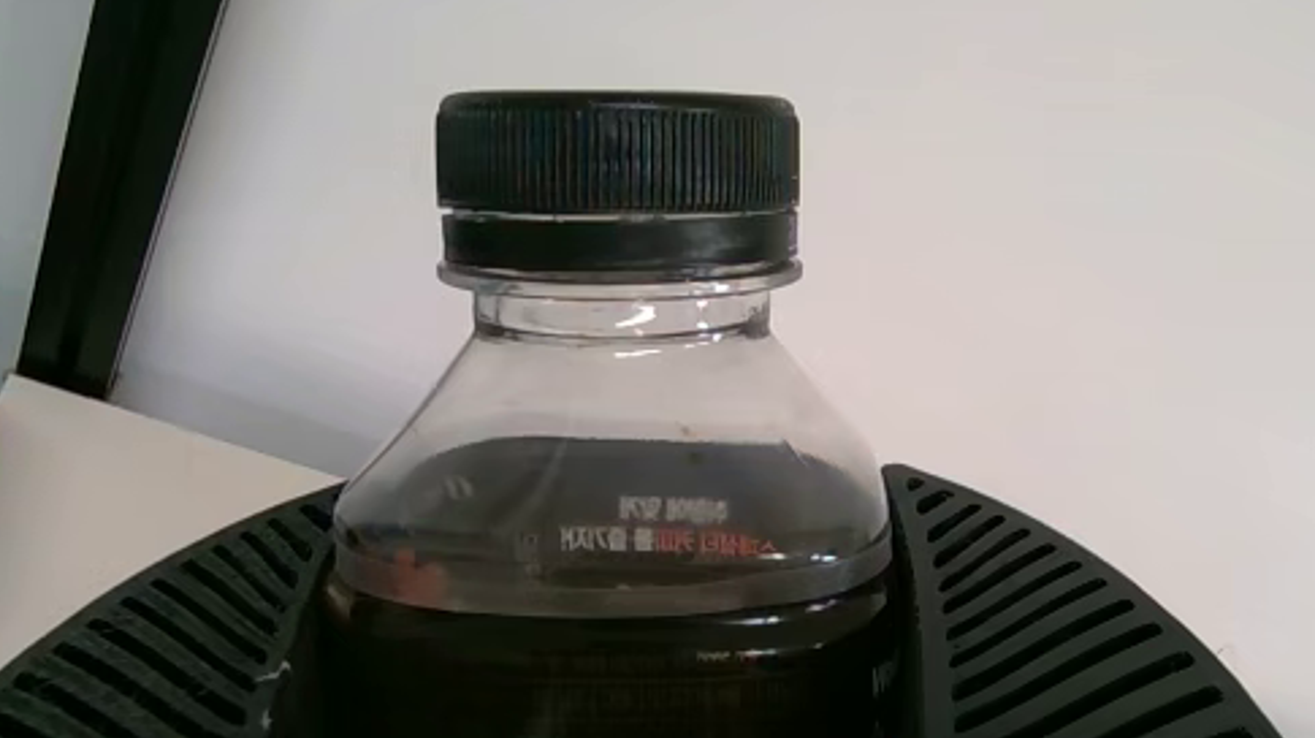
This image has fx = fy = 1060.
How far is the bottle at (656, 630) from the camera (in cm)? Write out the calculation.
True size ≈ 5.5 cm
Endpoints: (334, 630), (896, 630)
Apparent size = 896 − 334 = 562 px
Distance = focal length × true size ÷ apparent size = 1060 × 5.5 ÷ 562 = 10.4 cm
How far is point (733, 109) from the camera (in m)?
0.10
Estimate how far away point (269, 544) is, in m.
0.11
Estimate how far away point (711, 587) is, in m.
0.10
